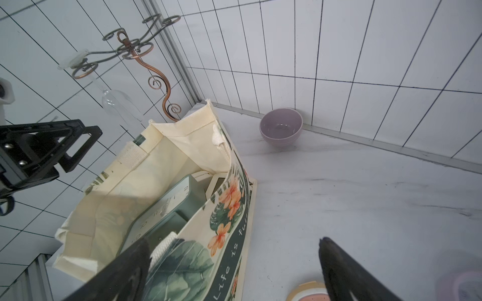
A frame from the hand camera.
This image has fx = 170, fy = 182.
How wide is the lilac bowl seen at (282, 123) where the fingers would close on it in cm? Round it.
Something like 11 centimeters.
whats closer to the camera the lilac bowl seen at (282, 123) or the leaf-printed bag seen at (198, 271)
The leaf-printed bag is closest.
